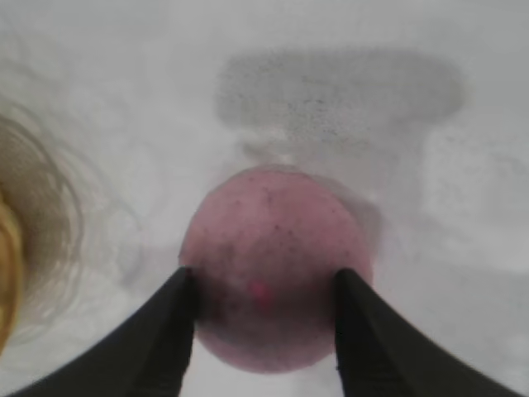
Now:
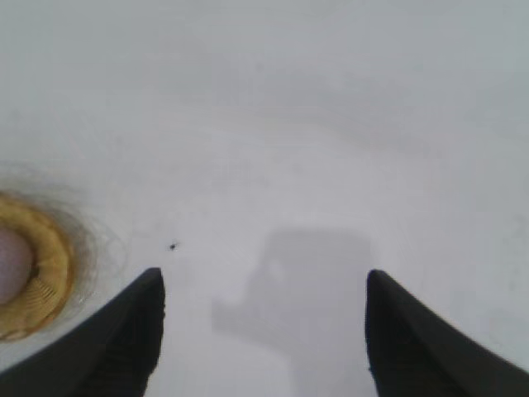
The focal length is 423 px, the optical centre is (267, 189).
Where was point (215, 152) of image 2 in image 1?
[360, 55]
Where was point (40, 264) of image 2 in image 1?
out of view
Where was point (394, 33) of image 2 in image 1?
out of view
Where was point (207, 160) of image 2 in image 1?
[338, 73]
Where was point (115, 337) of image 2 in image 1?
on the gripper
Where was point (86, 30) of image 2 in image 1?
out of view
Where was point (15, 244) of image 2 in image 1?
out of view
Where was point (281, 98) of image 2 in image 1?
out of view
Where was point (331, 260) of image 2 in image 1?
out of view
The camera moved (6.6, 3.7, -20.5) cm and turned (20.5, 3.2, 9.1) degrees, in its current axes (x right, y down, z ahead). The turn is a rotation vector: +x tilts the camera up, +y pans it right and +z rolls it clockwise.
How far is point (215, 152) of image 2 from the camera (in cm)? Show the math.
In image 1: (360, 55)
Lens distortion: small
Corrected for the turn = (360, 55) rotated by (-20.5, -3.2, -9.1) degrees = (322, 200)
Disparity in x = 322 - 215 = 107 px
Pixels from centre = 322 - 267 = 55 px
Depth = (focal length · move right - pixels from centre · move ahead) / disparity = (423 · 6.6 - 55 · (-20.5)) / 107 = (2791.8 - (-1127.5)) / 107 = 3919.3 / 107 = 36.6 cm
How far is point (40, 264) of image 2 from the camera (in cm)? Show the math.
In image 1: out of view, so can't triangulate
Depth ≈ 35.7 cm
